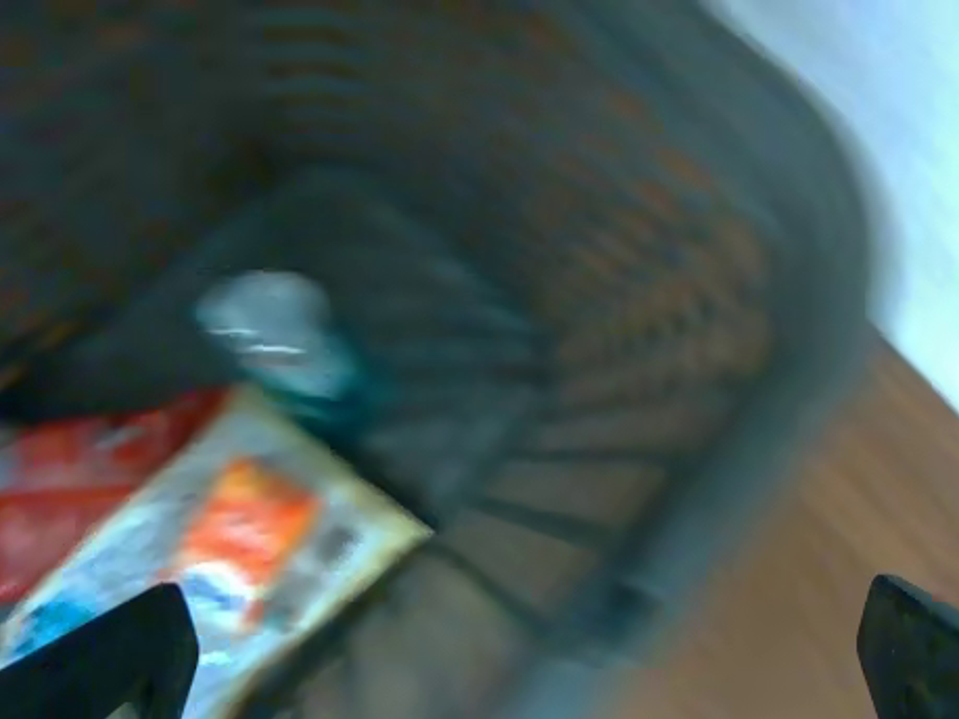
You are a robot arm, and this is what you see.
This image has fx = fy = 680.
Toward which side of the frame must the basket at (552, 184) be moved to get to the red pack? Say left or right.
Left
Which way does the basket at (552, 184) have to go in the picture to reach the red pack? Up or down?
Down
Would going 10 centimeters forward take the gripper's fingertips beyond the red pack?
No
